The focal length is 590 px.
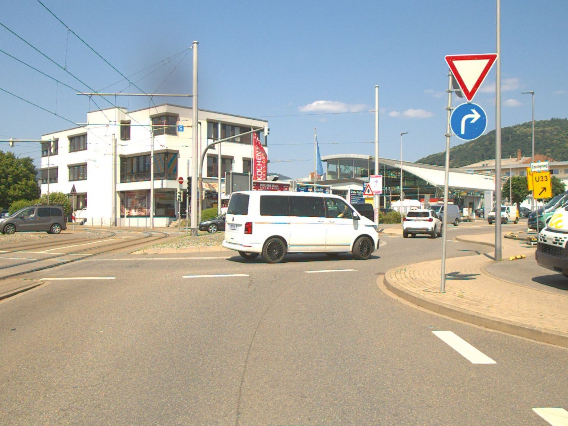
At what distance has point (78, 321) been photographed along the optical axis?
7995 mm

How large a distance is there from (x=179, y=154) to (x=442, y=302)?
168ft

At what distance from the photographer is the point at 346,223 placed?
57.0 ft

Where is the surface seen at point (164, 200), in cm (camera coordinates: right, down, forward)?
(-1269, -124, 6214)

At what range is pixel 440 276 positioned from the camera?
12172 millimetres

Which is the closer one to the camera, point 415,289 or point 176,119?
point 415,289

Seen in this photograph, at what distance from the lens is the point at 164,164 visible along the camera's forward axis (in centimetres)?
5727

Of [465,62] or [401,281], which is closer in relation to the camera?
[465,62]

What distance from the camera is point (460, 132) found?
9703 mm

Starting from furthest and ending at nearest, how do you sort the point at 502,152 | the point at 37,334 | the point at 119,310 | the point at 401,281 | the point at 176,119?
the point at 176,119
the point at 502,152
the point at 401,281
the point at 119,310
the point at 37,334

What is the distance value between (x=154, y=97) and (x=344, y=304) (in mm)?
24281

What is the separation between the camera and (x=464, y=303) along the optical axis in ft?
29.3

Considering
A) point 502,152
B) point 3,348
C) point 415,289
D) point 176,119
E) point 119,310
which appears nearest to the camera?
point 3,348

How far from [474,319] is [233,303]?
3811 millimetres

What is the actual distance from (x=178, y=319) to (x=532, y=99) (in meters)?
37.9

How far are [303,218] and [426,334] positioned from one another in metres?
9.69

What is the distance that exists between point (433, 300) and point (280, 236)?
7634 mm

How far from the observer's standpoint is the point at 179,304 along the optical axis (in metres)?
9.35

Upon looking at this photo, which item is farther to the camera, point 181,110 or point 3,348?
point 181,110

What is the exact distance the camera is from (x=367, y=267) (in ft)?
51.3

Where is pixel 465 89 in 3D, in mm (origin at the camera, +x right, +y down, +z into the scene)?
(2983, -1948, 9669)

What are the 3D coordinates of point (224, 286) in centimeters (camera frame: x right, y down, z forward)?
(-118, 139, 1160)

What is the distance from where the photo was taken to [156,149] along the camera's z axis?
191 ft
